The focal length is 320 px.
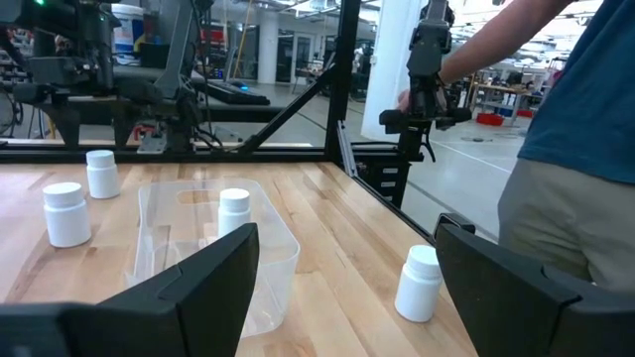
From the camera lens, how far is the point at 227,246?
8.5cm

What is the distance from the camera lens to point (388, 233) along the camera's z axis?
0.40m

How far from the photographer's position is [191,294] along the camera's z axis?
0.204 feet

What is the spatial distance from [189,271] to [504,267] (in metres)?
0.07

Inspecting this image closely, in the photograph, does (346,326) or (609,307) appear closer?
(609,307)

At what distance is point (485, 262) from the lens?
0.258 ft

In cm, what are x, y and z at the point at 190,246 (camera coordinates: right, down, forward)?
(-13.7, 6.8, 33.8)

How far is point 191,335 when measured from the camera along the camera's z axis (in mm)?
61

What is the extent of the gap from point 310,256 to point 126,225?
0.21 m

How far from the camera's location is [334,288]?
0.31 meters

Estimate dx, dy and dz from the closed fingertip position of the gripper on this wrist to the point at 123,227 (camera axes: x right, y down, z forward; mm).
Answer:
(-229, 32, 245)

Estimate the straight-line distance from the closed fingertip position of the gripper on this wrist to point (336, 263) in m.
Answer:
0.24

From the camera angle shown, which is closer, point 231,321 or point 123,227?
point 231,321

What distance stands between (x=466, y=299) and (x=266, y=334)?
0.681 ft

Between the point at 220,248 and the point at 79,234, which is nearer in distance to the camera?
the point at 220,248

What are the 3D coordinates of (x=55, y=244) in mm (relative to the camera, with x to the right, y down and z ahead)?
(-265, 62, 318)

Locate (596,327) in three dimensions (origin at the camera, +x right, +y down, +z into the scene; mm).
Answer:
(44, 23, 51)

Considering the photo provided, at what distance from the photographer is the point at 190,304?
61mm

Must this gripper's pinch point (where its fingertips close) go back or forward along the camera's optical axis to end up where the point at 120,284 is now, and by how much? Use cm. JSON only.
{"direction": "forward", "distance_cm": 17.3}

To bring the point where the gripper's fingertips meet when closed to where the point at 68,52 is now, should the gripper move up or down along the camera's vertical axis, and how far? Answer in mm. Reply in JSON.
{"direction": "up", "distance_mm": 188}

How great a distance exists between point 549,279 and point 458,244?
2.6cm

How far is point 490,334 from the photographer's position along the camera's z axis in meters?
0.08

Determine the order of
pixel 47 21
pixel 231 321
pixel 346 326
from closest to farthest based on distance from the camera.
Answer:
pixel 231 321, pixel 346 326, pixel 47 21

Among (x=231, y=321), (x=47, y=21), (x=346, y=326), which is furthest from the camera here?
(x=47, y=21)

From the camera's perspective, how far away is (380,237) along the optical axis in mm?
392

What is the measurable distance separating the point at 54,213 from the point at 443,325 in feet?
1.28

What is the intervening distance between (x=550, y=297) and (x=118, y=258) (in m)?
0.35
